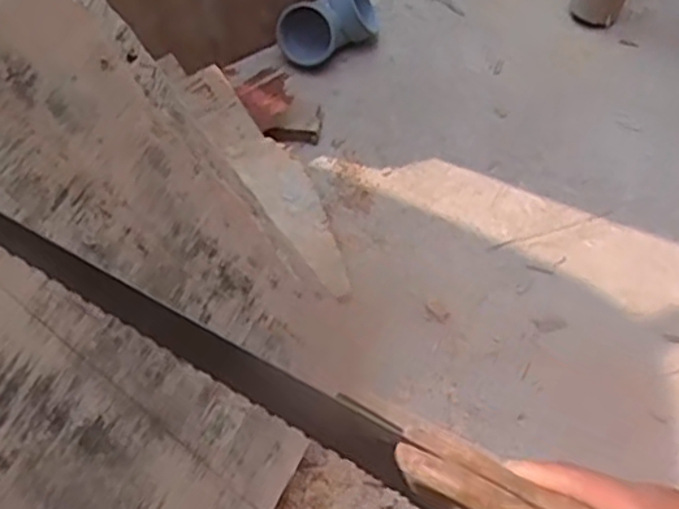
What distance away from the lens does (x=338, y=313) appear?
657 mm

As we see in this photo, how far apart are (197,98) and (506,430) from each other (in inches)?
16.04

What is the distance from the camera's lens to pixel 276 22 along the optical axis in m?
0.851

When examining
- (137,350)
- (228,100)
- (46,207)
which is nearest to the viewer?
(46,207)

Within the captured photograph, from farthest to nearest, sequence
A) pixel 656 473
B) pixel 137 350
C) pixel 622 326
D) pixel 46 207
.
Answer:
1. pixel 622 326
2. pixel 656 473
3. pixel 137 350
4. pixel 46 207

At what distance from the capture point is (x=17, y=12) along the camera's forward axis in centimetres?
35.4

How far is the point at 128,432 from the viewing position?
42.4cm

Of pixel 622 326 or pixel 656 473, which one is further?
pixel 622 326

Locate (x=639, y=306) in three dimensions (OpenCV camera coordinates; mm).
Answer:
(263, 46, 675)

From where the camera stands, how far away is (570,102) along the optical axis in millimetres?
814

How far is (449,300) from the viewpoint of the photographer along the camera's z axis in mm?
680

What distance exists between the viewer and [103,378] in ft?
1.341

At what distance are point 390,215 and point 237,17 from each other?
0.295 meters

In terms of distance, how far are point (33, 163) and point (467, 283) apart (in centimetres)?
42.3

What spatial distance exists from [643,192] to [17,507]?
2.016 ft

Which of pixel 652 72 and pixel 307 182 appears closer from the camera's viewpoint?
pixel 307 182

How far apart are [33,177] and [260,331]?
7.05 inches

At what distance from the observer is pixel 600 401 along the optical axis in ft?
2.047

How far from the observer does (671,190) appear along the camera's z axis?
2.457 feet

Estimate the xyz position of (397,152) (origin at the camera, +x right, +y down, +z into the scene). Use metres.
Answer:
(0.060, -0.105, 0.790)

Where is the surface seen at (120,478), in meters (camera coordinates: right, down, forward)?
(-0.121, 0.123, 0.424)

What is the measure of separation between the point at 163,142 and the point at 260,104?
34.5 cm
